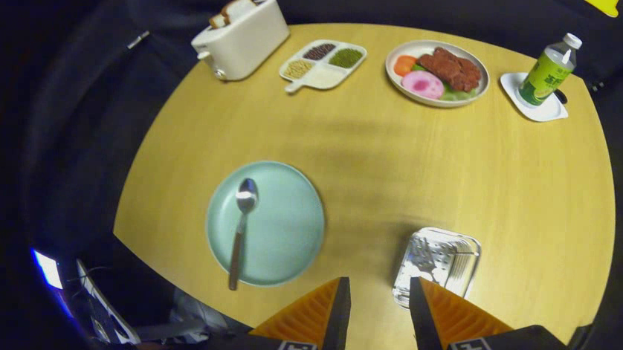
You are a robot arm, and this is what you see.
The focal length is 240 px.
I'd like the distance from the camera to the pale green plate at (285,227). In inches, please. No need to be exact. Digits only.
14
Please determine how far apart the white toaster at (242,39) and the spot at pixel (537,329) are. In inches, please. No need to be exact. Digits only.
24
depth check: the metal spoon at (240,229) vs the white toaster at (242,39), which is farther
white toaster
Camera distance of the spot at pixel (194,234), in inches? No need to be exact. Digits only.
16
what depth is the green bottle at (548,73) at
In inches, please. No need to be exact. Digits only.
8
